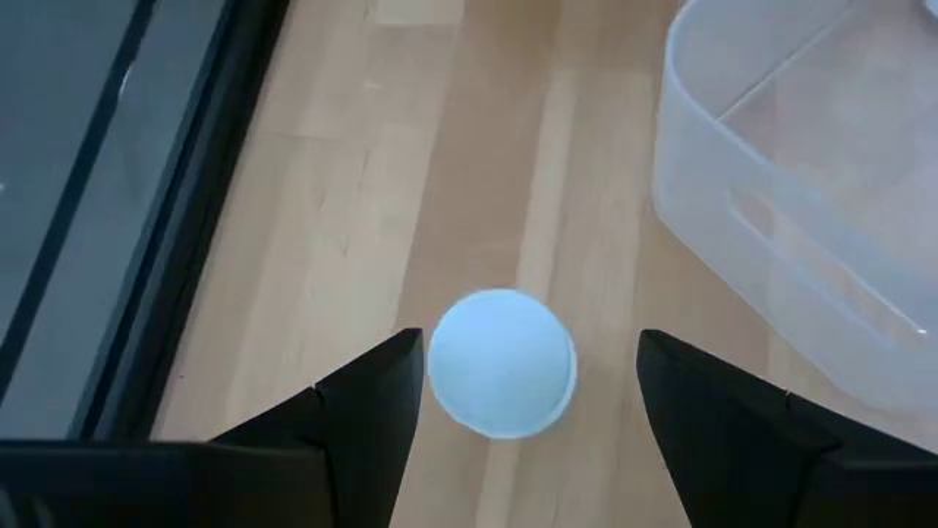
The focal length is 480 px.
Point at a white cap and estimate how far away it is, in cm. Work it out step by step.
Position in the image: (503, 357)
Opposite edges: (501, 289), (501, 437)
Span in the image = 437 - 289 = 148 px
Real span ≈ 3.5 cm
Distance = focal length × real span / span in the image = 480 × 3.5 / 148 = 11.4 cm
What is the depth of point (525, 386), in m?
0.111
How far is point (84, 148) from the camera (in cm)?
138.5
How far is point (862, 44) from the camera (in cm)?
19.1
